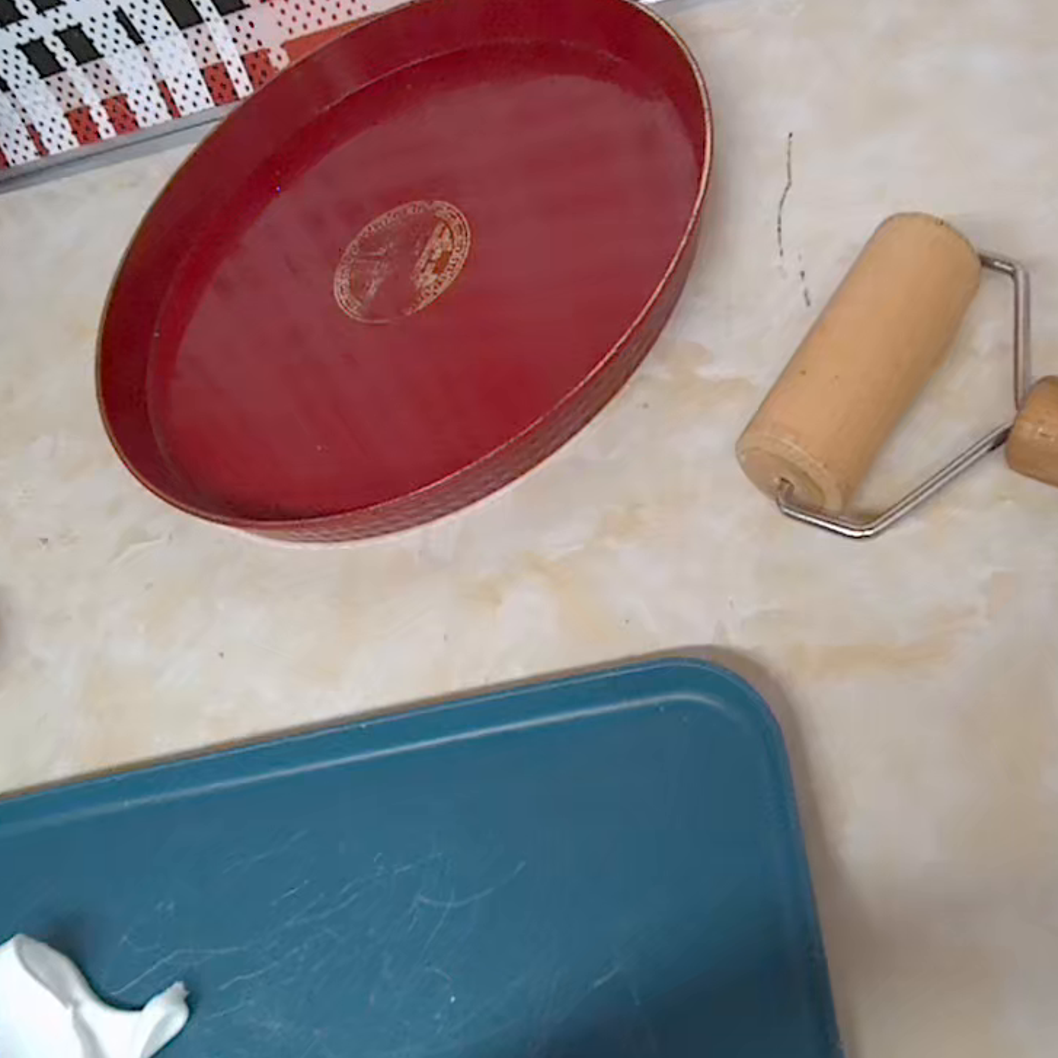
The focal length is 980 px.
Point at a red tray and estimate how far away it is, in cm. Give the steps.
Location: (403, 264)
Opposite edges: (131, 471), (691, 63)
Apparent size = √((691 - 131)² + (471 - 63)²) = 693 px
Physical size ≈ 29.9 cm
Distance = focal length × physical size / apparent size = 980 × 29.9 / 693 = 42.3 cm
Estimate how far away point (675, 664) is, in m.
0.310
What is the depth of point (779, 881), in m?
0.278
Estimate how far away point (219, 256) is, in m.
0.512
